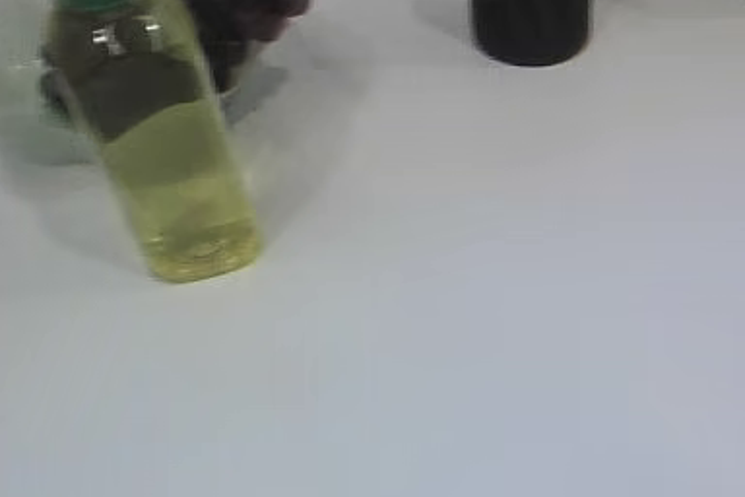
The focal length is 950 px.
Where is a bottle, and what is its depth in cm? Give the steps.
Pixel: (123, 51)
Edges: (78, 125), (209, 83)
Apparent size = √((209 − 78)² + (125 − 83)²) = 138 px
Physical size ≈ 6.0 cm
Depth = focal length × physical size / apparent size = 950 × 6.0 / 138 = 41.3 cm
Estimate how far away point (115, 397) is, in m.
0.450
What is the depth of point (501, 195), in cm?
53.8
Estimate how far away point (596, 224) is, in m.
0.518
